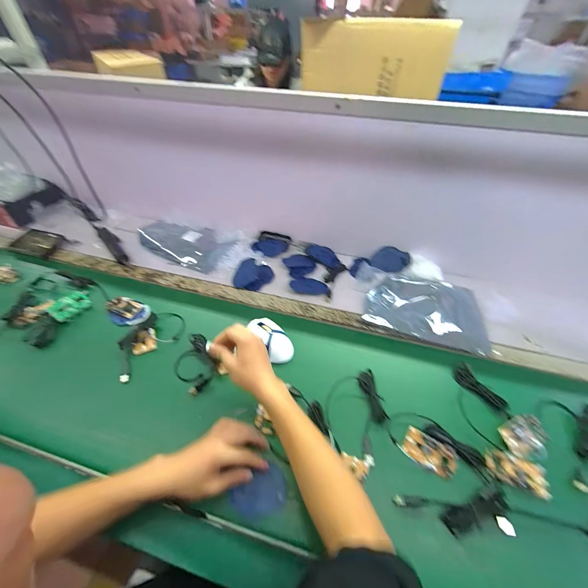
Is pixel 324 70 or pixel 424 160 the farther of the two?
pixel 324 70

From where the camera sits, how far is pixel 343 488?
31.4 centimetres

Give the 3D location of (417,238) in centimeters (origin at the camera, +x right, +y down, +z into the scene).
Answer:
(38.8, -17.3, 82.6)

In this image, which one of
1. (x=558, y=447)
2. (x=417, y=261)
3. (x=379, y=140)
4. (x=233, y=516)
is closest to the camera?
(x=233, y=516)

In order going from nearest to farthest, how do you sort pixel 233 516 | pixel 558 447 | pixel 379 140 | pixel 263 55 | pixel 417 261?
pixel 233 516, pixel 558 447, pixel 379 140, pixel 417 261, pixel 263 55

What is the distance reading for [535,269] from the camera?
76.1 centimetres

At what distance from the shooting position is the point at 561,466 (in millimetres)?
452

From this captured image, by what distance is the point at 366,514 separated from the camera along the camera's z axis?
0.956 ft

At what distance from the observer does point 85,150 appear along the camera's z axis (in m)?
0.80

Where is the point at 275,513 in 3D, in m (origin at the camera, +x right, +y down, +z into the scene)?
(-0.028, 0.330, 0.394)

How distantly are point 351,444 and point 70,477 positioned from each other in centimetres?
46.5

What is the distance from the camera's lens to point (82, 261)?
0.81m

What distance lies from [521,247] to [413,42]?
0.91 meters

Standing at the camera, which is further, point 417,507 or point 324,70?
point 324,70

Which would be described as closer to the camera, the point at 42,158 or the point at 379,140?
the point at 379,140

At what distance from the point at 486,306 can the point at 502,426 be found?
347mm

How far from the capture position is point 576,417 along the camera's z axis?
1.660 ft

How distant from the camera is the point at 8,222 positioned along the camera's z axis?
3.047 ft

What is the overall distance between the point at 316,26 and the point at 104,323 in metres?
1.39

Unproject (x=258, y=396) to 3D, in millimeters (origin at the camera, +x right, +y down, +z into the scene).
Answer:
(-56, 159, 409)

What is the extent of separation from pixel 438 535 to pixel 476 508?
7.0 cm

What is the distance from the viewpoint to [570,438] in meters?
0.48

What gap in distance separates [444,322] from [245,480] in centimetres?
54.3
